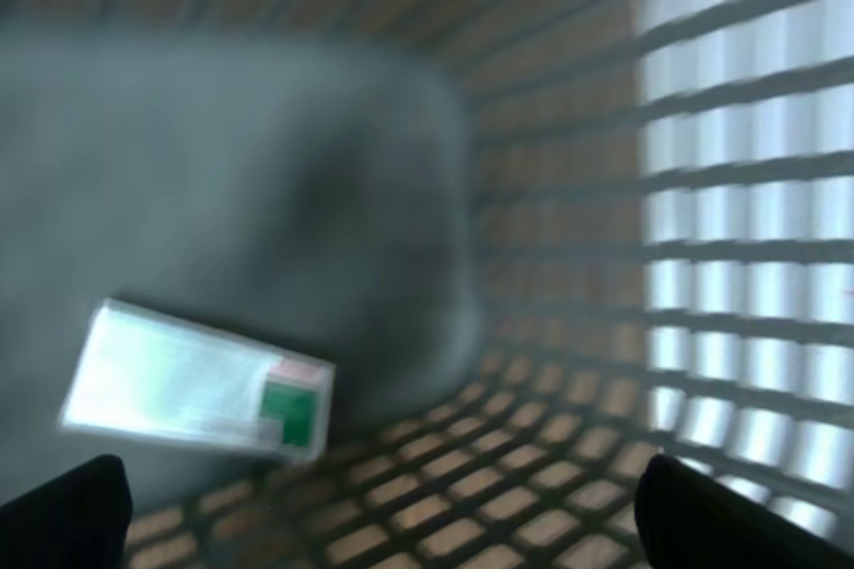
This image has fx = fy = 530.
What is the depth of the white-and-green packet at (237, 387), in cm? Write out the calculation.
Real size ≈ 13.2 cm
Edge pixels: (77, 362), (329, 402)
Apparent size = √((329 - 77)² + (402 - 362)²) = 255 px
Distance = focal length · real size / apparent size = 530 · 13.2 / 255 = 27.4 cm
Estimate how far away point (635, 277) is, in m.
0.28
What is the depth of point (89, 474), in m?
0.08
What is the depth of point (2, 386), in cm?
23.2
